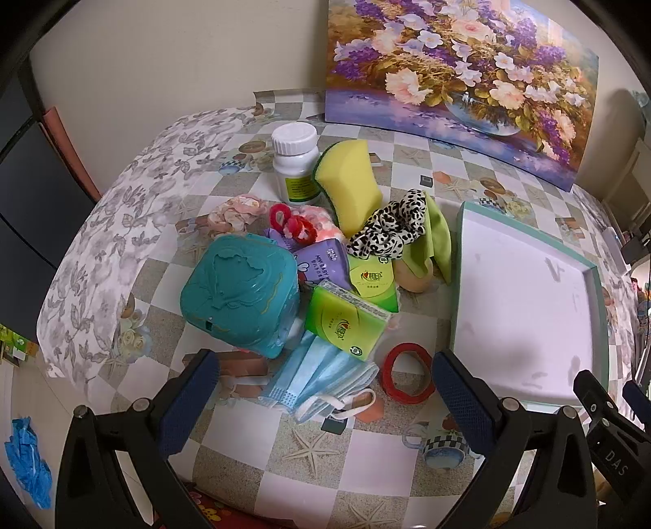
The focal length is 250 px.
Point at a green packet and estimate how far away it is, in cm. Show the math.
Location: (353, 324)
Edge pixels: (310, 302), (379, 338)
Apparent size = sqrt((379 - 310)^2 + (338 - 302)^2) = 78 px
True size ≈ 6.5 cm
Distance = focal length * true size / apparent size = 250 * 6.5 / 78 = 20.8 cm
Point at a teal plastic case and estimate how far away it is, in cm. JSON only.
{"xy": [240, 294], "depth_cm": 17.3}
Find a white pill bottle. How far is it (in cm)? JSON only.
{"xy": [295, 140], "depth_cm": 24.0}
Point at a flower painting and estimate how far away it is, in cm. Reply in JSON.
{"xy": [394, 74], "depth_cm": 31.5}
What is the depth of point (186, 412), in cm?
7.3
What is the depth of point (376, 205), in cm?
28.3
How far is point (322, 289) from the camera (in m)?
0.20
